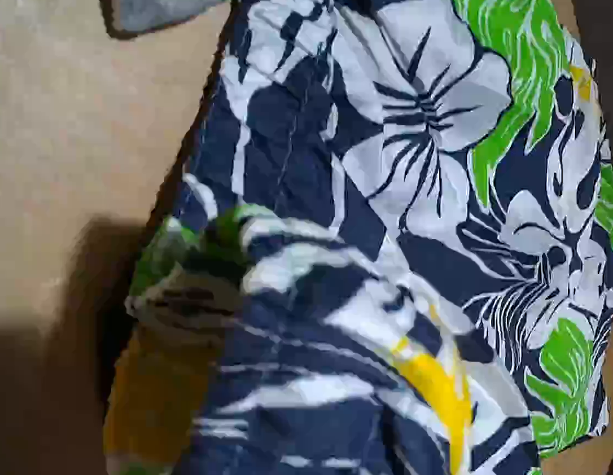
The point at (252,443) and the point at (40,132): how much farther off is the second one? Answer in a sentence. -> How much farther the point at (40,132) is than the point at (252,443) from the camera: 49 millimeters.
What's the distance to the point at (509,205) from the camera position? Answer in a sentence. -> The camera's distance to the point at (509,205) comes out to 299 millimeters.
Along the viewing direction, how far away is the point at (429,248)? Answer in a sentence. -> Seen from the camera, the point at (429,248) lies at a depth of 237 millimeters.
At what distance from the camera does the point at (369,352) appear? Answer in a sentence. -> In this image, the depth of the point at (369,352) is roughly 93 millimeters.
